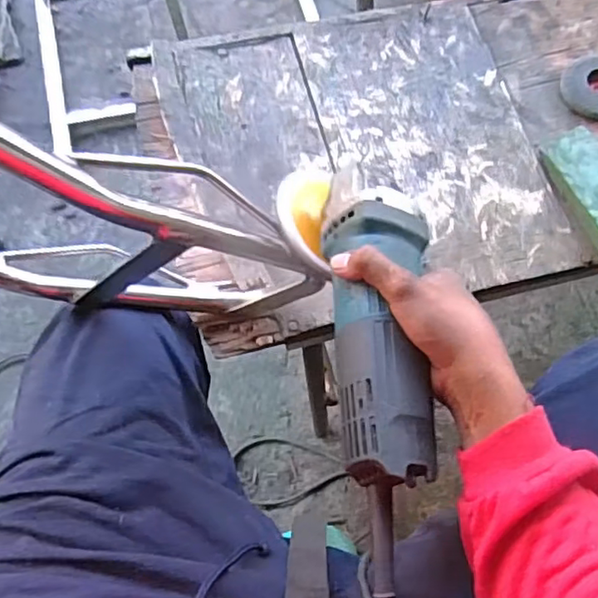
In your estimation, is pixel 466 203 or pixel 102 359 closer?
pixel 102 359

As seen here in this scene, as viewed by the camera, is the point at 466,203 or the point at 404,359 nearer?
the point at 404,359

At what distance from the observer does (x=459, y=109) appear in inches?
29.18

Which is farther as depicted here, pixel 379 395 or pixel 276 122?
pixel 276 122

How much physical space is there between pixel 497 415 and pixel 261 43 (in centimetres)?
64.3

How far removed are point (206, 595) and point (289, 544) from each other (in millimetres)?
116

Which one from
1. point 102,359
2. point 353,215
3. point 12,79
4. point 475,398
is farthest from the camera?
point 12,79

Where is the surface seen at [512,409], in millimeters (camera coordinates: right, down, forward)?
(125, 64, 330)

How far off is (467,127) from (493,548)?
0.546 metres

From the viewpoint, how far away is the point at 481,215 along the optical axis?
2.173 feet

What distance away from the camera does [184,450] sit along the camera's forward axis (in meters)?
0.518

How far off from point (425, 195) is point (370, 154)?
0.282 ft

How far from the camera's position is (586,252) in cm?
62.4

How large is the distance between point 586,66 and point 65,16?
1.132m

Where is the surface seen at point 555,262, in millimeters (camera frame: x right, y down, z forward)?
(279, -39, 622)

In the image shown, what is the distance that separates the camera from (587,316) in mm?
1007

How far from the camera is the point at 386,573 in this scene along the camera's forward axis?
0.342m

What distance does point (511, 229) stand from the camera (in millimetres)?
649

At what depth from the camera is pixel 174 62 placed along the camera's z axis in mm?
797

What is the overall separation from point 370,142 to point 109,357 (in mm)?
386

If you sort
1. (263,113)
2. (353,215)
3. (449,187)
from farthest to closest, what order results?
(263,113), (449,187), (353,215)

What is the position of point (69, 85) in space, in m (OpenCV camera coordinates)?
(-0.448, -0.420, 1.353)

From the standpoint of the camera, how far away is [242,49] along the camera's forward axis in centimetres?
81.5
